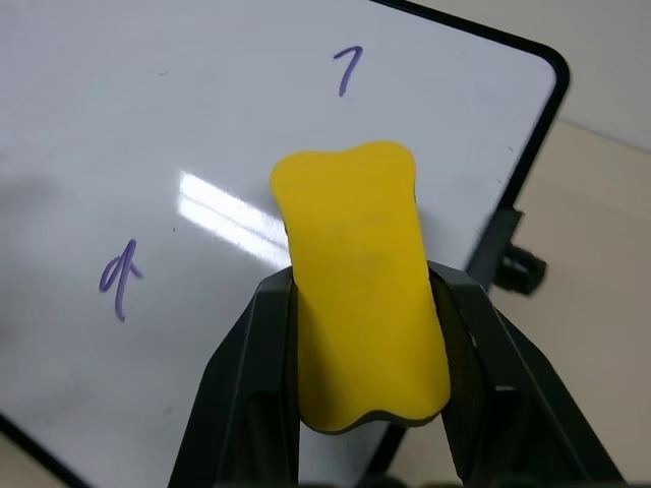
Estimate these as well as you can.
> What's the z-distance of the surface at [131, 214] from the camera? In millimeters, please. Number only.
132
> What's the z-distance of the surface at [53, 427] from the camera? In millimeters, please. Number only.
108
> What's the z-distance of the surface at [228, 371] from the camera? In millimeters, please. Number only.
65
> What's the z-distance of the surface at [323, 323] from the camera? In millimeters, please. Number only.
85
